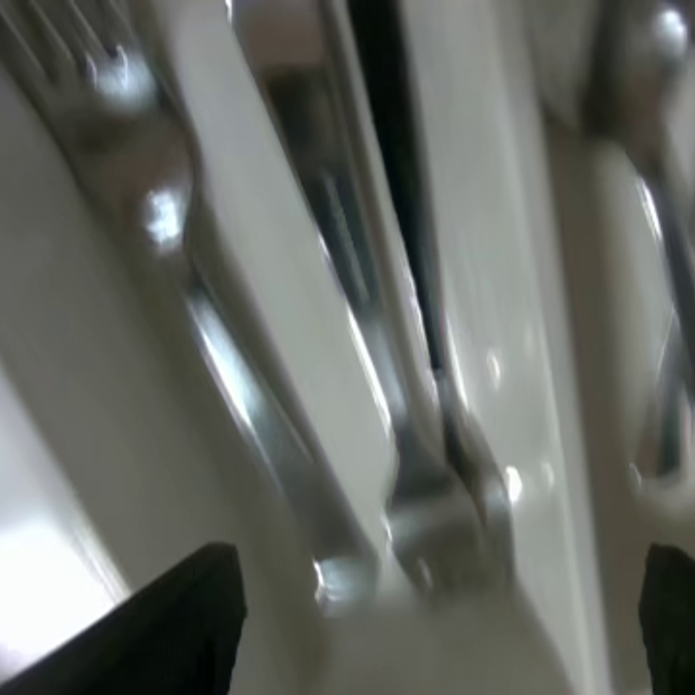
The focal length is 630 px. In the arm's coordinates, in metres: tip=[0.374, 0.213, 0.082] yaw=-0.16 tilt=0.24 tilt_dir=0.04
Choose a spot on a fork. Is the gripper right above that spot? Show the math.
Fork: at (74, 51)
Going straight down, the gripper lands at: (364, 358)
Offset right in the image ≈ -0.059 m
Offset up in the image ≈ 0.077 m
Image right, in the arm's axes = (cos(yaw), sin(yaw)) = (cos(-0.16), sin(-0.16)) = (0.987, -0.159)
Image up, in the arm's axes = (-sin(yaw), cos(yaw)) = (0.159, 0.987)
Move = offset right * image right + offset up * image up = -0.059 * (0.987, -0.159) + 0.077 * (0.159, 0.987) = (-0.046, 0.085) m
Target = tip + move = (0.374, 0.213) + (-0.046, 0.085) = (0.328, 0.298) m
Distance to move = sqrt((-0.046)^2 + 0.085^2) = 0.097 m
Lined up (within 0.02 m)? 0.097 >= 0.02, so no
